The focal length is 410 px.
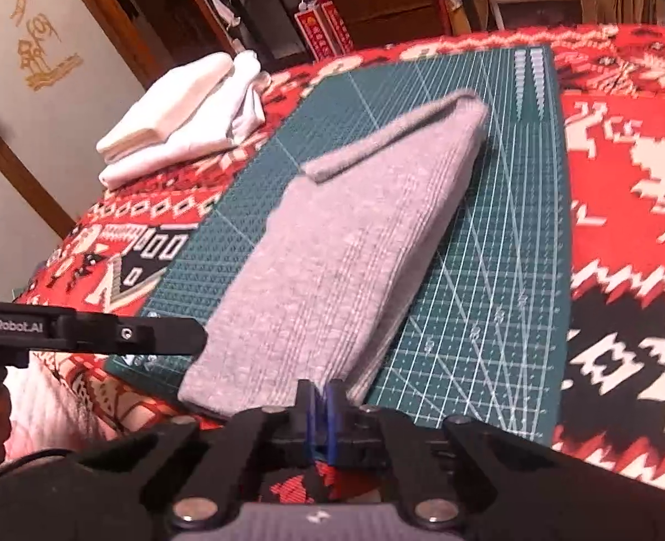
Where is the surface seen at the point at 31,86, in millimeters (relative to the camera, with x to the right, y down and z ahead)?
(-1141, -727, 1148)

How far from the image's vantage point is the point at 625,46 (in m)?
0.314

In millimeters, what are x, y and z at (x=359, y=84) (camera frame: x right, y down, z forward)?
(34, -222, 454)

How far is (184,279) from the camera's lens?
313 millimetres

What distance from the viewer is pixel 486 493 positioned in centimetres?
6.1

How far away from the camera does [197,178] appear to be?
17.67 inches

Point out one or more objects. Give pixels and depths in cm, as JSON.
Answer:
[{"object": "green cutting mat", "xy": [488, 286], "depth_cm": 19.8}, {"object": "grey knit garment", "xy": [349, 258], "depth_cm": 19.5}]

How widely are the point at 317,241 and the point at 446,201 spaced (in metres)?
0.072

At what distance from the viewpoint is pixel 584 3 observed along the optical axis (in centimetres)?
121.0

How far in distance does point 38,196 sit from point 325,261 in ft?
4.991

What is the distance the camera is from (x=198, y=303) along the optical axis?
0.935 ft

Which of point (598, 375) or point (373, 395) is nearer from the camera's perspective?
point (598, 375)

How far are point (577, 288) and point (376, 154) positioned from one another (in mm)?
144

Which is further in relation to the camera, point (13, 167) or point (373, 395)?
point (13, 167)

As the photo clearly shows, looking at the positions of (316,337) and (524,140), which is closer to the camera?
(316,337)

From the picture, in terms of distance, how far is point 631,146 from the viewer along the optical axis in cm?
22.1

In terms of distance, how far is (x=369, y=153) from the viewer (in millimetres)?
254

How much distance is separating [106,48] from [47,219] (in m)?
0.790
